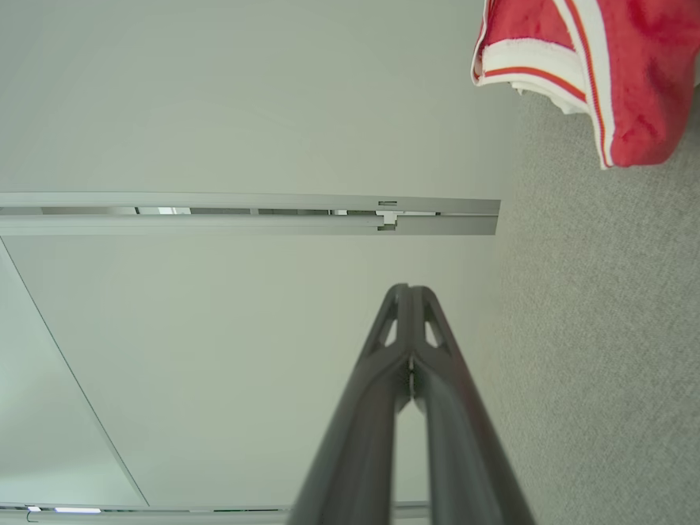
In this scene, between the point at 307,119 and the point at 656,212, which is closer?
the point at 656,212

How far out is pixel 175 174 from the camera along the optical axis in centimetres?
68.9

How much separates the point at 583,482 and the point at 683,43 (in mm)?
246

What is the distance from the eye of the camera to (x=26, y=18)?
59.9 cm

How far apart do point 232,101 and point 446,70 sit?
33.4 centimetres

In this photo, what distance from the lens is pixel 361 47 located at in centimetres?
58.3

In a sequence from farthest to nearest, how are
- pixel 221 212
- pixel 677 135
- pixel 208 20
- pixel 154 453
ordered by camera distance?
pixel 154 453
pixel 221 212
pixel 208 20
pixel 677 135

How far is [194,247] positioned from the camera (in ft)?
2.422

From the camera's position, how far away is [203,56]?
604mm

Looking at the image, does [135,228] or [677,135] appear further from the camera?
[135,228]

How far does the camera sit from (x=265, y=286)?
0.769m

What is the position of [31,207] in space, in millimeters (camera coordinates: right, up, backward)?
(-552, 96, -731)

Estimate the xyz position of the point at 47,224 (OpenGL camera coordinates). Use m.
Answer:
(-0.527, 0.066, -0.735)

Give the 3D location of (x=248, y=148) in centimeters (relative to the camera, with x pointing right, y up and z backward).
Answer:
(-16.3, 18.6, -66.2)

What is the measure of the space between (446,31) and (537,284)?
0.446m

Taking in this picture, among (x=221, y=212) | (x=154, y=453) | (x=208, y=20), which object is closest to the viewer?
(x=208, y=20)

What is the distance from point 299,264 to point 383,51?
0.387 m

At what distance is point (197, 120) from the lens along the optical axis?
0.647 metres

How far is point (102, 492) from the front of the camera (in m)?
1.146

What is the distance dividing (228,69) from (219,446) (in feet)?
2.805

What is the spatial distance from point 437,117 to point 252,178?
32.3cm

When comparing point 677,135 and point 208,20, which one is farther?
point 208,20

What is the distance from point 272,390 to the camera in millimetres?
893
